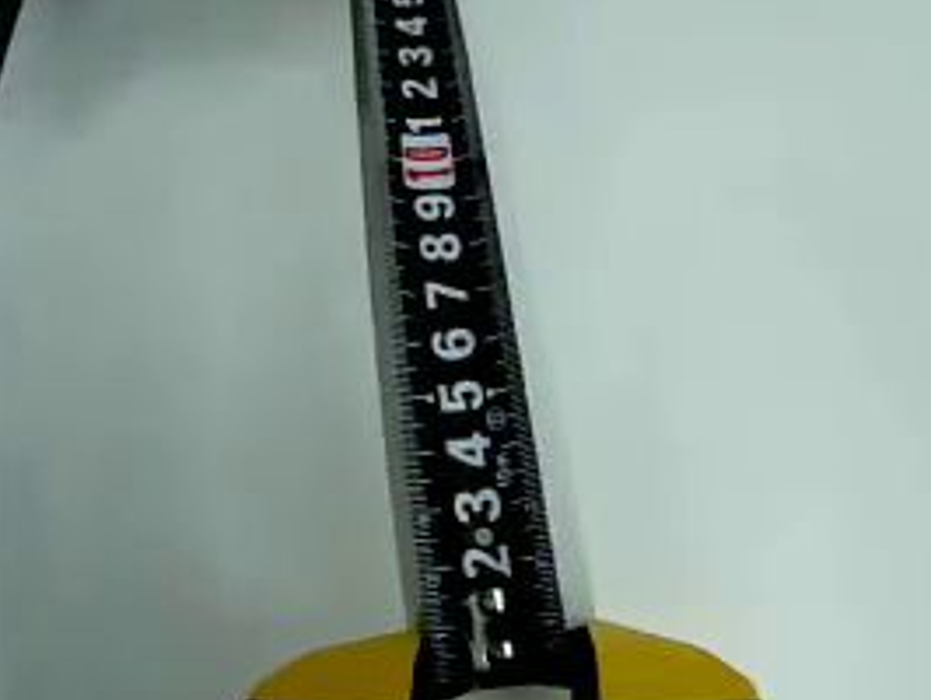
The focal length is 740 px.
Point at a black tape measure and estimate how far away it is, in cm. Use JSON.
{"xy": [463, 442], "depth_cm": 12.1}
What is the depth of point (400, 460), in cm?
13.5
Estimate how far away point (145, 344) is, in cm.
15.1
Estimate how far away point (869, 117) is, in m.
0.169
